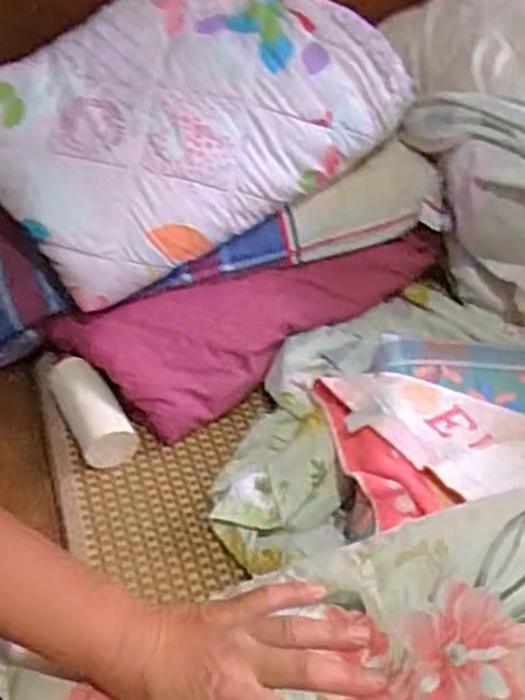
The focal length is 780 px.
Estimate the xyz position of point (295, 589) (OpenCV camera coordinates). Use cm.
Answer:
(2.1, 15.7, 51.2)

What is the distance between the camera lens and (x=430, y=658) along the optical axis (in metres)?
0.459

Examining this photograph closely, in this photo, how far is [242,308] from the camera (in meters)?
0.860

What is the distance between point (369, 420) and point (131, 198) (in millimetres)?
329

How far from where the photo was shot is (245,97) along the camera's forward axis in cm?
82.5

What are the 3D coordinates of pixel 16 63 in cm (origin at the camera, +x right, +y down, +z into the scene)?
(-26.9, -31.3, 83.7)

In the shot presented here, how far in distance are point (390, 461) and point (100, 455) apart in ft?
0.989

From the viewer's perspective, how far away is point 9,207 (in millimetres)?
813

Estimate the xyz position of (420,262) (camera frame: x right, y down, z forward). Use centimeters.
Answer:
(19.4, -10.8, 97.3)

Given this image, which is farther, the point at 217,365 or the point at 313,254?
the point at 313,254

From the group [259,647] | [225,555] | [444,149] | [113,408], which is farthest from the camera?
[444,149]

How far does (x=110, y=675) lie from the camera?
448 millimetres

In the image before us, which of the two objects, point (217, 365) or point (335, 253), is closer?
point (217, 365)

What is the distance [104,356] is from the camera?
809 mm

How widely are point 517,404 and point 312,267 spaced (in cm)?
29.5

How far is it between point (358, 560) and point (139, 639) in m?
0.152

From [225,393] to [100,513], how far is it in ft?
0.583

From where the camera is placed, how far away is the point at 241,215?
845mm

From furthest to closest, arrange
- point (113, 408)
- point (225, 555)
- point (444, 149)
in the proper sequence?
point (444, 149) > point (113, 408) > point (225, 555)

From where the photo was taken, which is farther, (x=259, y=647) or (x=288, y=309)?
(x=288, y=309)

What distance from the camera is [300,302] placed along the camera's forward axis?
874 millimetres

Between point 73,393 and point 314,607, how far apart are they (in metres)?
0.426

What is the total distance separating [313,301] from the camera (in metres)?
0.880
